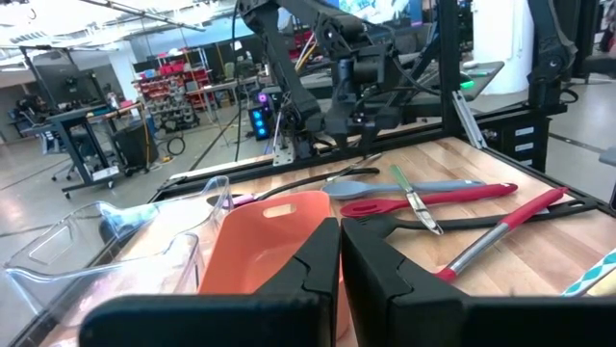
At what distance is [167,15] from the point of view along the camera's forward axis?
4138mm

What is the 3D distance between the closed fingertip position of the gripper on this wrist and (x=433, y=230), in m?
0.313

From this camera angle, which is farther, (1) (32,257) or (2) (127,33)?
(2) (127,33)

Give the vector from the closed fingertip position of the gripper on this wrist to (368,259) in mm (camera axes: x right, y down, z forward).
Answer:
(4, 1, -35)

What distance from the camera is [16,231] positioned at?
8.140 ft

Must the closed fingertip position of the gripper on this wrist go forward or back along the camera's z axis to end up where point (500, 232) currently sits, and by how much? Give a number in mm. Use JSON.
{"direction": "forward", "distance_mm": 225}

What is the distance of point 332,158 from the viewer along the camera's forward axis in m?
0.695

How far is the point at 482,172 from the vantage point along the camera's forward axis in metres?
0.518

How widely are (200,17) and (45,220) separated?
3.104 meters

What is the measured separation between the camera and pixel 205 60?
166.56 inches

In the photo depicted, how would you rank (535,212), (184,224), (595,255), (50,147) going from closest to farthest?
(595,255) < (535,212) < (184,224) < (50,147)

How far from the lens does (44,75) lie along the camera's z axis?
10.688 ft

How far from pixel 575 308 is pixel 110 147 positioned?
4.383 m

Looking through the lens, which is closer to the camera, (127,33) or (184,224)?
(184,224)

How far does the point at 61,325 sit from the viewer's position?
351 millimetres

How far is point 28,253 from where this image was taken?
0.402 meters

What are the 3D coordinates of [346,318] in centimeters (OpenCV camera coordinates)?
(3.2, 12.7, 27.7)

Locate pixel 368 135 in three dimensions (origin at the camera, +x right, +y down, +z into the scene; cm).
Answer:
(12.1, -8.6, 65.8)

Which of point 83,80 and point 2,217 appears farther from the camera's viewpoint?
point 83,80

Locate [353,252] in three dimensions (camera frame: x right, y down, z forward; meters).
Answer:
(0.012, 0.020, 0.085)

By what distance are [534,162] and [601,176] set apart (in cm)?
129.2

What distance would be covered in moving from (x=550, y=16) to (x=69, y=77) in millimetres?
4313

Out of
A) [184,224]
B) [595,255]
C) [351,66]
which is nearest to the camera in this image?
[595,255]

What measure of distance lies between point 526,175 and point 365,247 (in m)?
0.514

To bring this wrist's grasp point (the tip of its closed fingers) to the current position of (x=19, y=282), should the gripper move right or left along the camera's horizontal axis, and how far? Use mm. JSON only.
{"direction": "left", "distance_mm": 360}

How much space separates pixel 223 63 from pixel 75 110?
186.2 centimetres

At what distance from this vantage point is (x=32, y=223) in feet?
8.392
